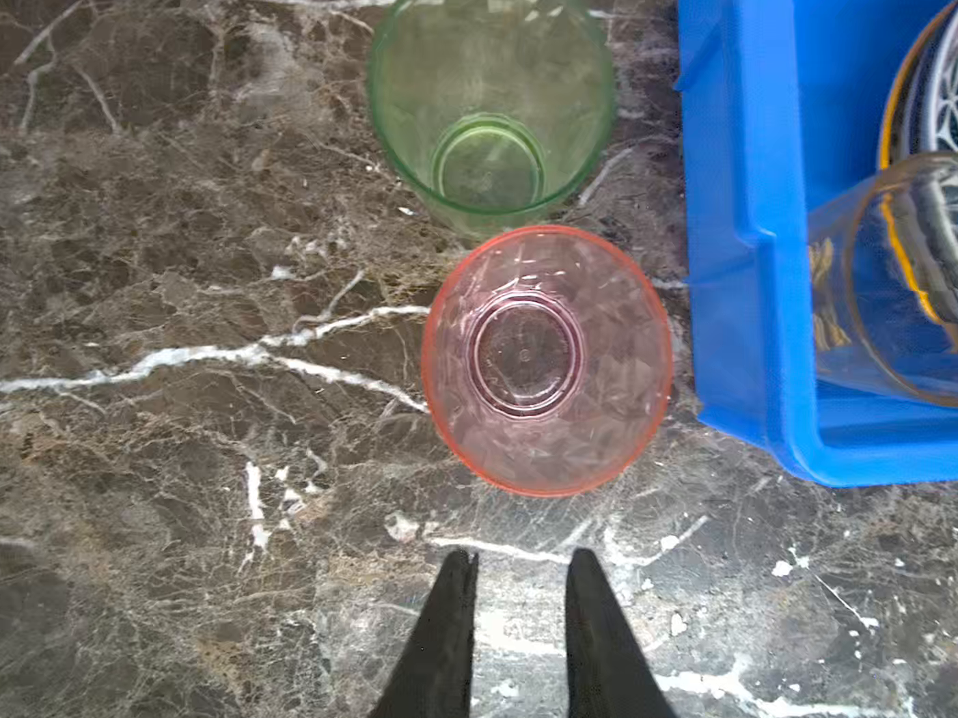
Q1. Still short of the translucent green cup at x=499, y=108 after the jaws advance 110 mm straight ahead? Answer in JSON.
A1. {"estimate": true}

